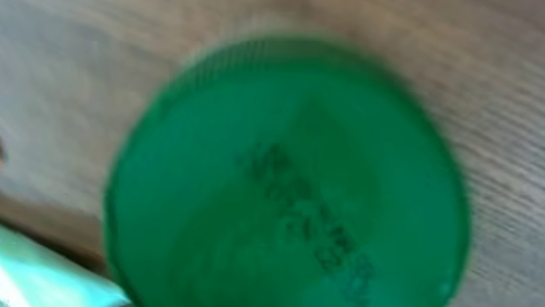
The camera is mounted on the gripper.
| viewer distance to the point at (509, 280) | 7.5 inches. |
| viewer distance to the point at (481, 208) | 7.1 inches. |
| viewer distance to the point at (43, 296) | 6.5 inches. |
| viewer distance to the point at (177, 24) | 6.3 inches. |
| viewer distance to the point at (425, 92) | 6.6 inches. |
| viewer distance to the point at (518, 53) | 6.4 inches. |
